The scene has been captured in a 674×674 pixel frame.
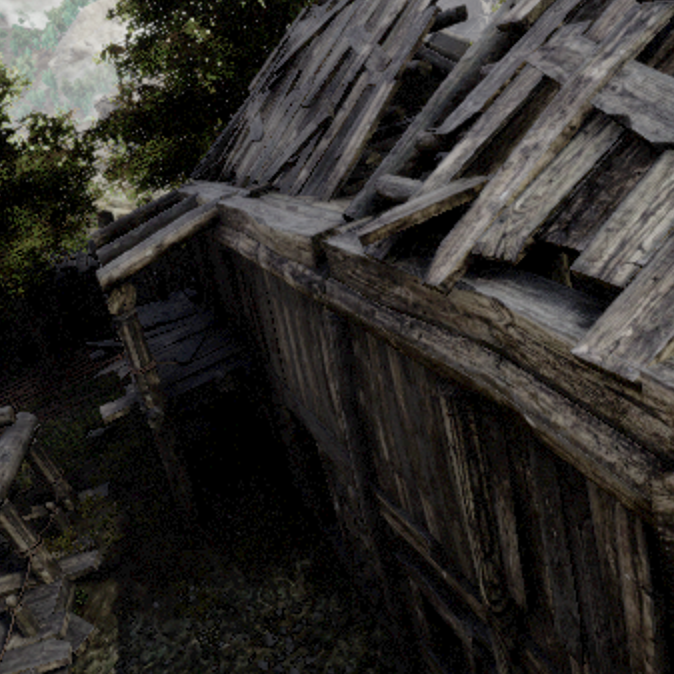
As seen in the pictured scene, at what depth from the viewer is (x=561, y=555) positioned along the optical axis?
4.47 m

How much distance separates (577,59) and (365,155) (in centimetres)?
416

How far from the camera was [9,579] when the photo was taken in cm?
1186

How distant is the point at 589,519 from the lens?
4084 millimetres

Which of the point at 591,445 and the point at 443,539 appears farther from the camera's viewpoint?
the point at 443,539

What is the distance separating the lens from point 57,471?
13.6 metres

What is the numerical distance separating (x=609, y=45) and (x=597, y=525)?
327 centimetres

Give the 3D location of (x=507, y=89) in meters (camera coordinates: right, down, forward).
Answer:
(1.42, -2.13, 5.51)

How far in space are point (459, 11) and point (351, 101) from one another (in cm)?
205

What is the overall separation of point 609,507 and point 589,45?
337cm

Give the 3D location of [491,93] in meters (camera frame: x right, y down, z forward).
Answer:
(1.30, -2.13, 5.58)

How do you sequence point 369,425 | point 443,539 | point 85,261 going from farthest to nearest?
point 85,261 > point 369,425 > point 443,539

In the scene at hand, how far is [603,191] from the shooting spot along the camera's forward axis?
4015 mm

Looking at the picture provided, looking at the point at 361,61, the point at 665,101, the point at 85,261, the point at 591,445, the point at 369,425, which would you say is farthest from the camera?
the point at 85,261

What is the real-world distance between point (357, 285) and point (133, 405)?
7.26 meters

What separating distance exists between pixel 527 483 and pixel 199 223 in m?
7.74

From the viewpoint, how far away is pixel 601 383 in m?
3.45

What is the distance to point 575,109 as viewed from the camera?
14.9ft

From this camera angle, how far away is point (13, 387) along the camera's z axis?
975 inches

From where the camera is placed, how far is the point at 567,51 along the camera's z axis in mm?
5143

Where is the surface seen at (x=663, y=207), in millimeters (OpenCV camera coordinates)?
(1694, -712, 3604)

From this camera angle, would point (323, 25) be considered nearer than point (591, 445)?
No

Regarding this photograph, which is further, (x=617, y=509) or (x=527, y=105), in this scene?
(x=527, y=105)
